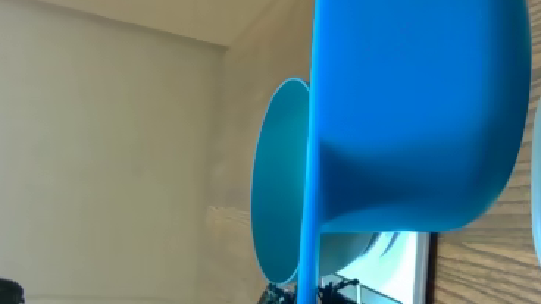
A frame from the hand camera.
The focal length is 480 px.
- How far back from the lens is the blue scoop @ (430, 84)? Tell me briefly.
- 8.9 centimetres, roughly.
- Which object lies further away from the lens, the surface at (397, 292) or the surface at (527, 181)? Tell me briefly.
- Farther: the surface at (397, 292)
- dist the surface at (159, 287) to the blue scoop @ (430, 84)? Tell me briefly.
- About 109.8 centimetres.
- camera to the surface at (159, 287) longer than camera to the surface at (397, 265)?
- yes
